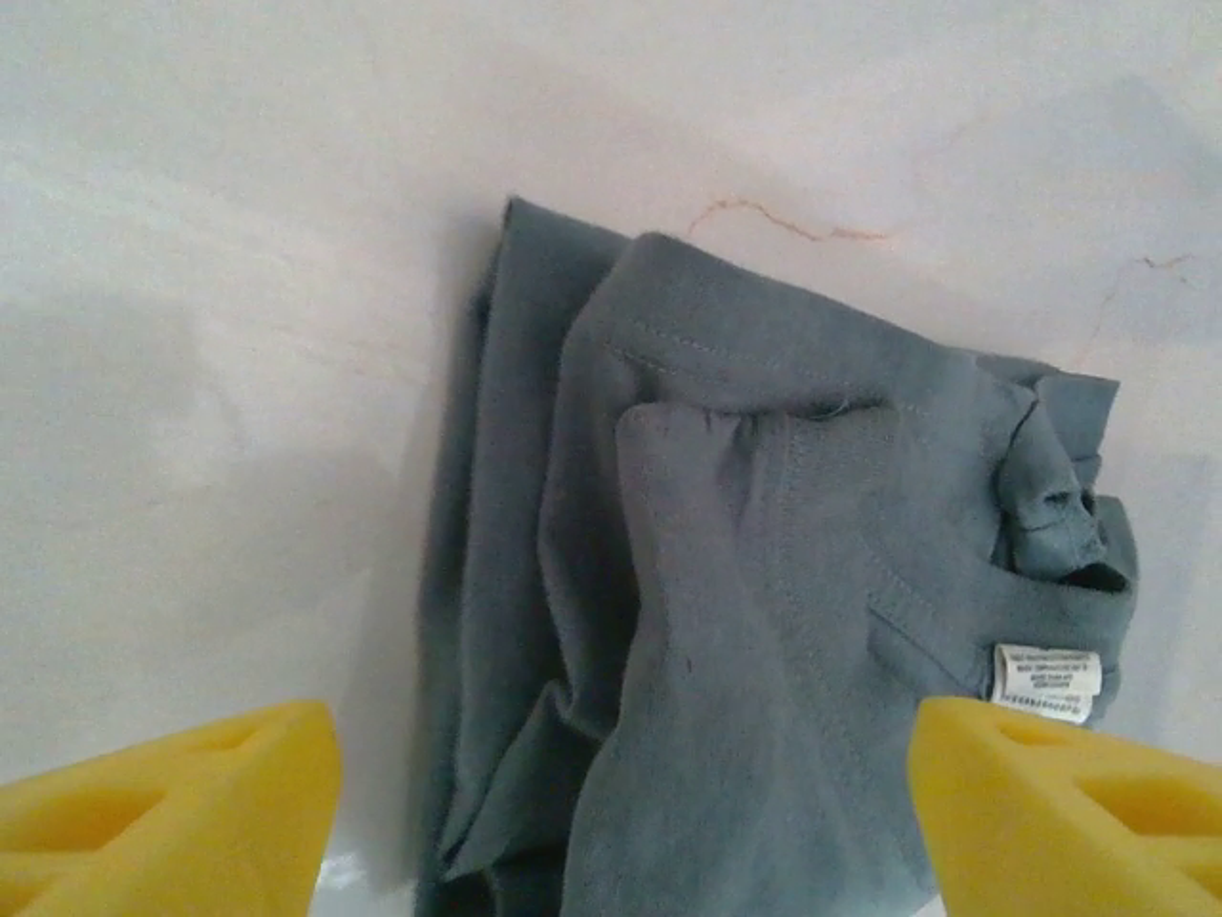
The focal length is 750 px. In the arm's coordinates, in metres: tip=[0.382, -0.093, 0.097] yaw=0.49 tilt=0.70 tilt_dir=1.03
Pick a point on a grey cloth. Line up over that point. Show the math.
Grey cloth: at (766, 514)
Spot straight below the gripper: (401, 593)
Error right in the image: about 0.056 m
Error up in the image: about 0.018 m
Image right, in the arm's axes = (cos(yaw), sin(yaw)) = (cos(0.49), sin(0.49)) = (0.882, 0.471)
Image up, in the arm's axes = (-sin(yaw), cos(yaw)) = (-0.471, 0.882)
Move = error right * image right + error up * image up = 0.056 * (0.882, 0.471) + 0.018 * (-0.471, 0.882) = (0.041, 0.042) m
Target = tip + move = (0.382, -0.093) + (0.041, 0.042) = (0.423, -0.051) m
Distance to move = sqrt(0.041^2 + 0.042^2) = 0.059 m
Already lined up (within 0.02 m)? 0.059 >= 0.02, so no
